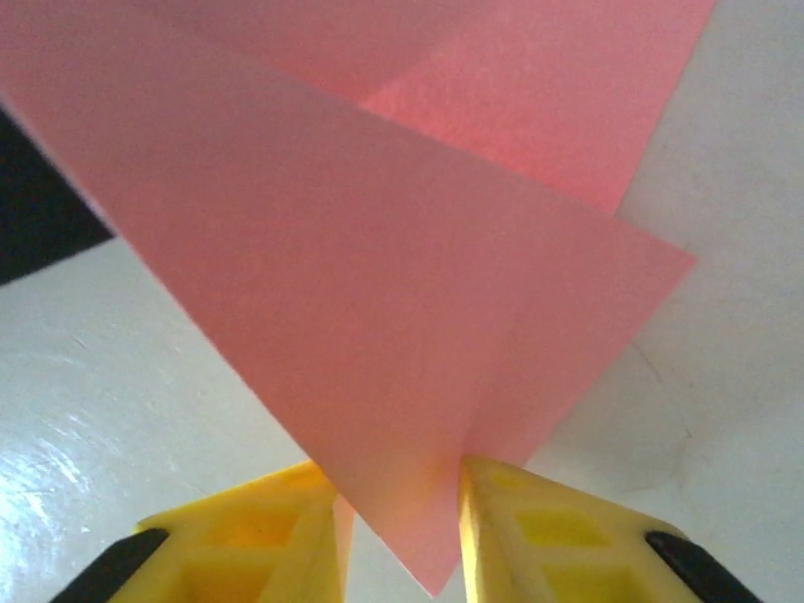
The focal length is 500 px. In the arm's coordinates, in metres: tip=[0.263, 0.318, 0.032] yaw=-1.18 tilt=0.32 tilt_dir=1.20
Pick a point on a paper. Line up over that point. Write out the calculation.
Paper: pixel (554, 88)
Spot straight below the gripper: (426, 429)
Offset right in the image ≈ 0.023 m
Offset up in the image ≈ 0.071 m
Image right, in the arm's axes = (cos(yaw), sin(yaw)) = (cos(-1.18), sin(-1.18)) = (0.381, -0.925)
Image up, in the arm's axes = (-sin(yaw), cos(yaw)) = (0.925, 0.381)
Move = offset right × image right + offset up × image up = 0.023 × (0.381, -0.925) + 0.071 × (0.925, 0.381) = (0.074, 0.006) m
New position = tip + move = (0.263, 0.318) + (0.074, 0.006) = (0.337, 0.324) m
Length of the move = √(0.074² + 0.006²) = 0.074 m
Lined up to begin with (within 0.02 m)? 0.074 ≥ 0.02, so no
